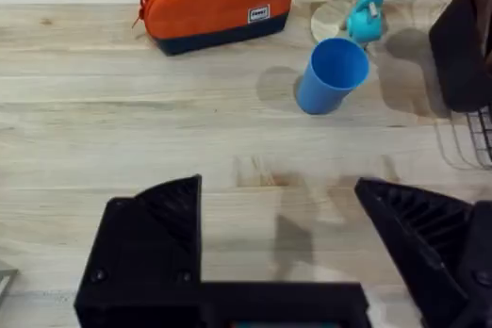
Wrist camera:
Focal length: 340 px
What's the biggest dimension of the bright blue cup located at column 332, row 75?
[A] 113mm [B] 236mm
A
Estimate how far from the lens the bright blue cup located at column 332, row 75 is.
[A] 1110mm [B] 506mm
B
